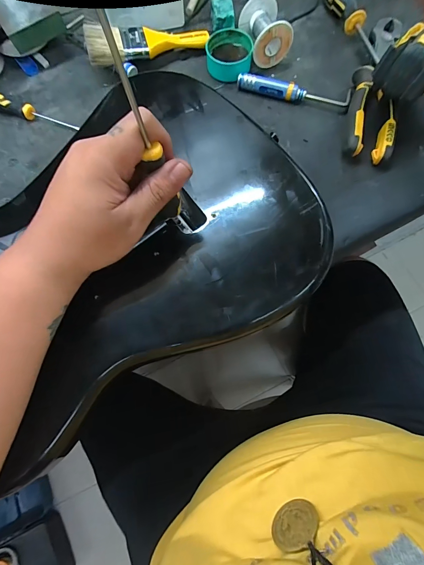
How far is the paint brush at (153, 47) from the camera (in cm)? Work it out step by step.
Edge pixels: (85, 41), (204, 48)
Physical size across the line of sight ≈ 15.8 cm
Size in pixels = sqrt((204 - 85)^2 + (48 - 41)^2) = 119 px
Focal length ≈ 290 px
Distance from the camera = focal length * physical size / size in pixels = 290 * 15.8 / 119 = 38.5 cm
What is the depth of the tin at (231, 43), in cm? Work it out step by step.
Edge pixels: (229, 28), (229, 83)
Physical size across the line of sight ≈ 7.4 cm
Size in pixels = 83 - 28 = 55 px
Distance from the camera = focal length * physical size / size in pixels = 290 * 7.4 / 55 = 39.0 cm
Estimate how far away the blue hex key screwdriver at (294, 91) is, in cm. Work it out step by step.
Edge pixels: (237, 83), (349, 101)
Physical size across the line of sight ≈ 14.8 cm
Size in pixels = sqrt((349 - 237)^2 + (101 - 83)^2) = 113 px
Distance from the camera = focal length * physical size / size in pixels = 290 * 14.8 / 113 = 38.0 cm
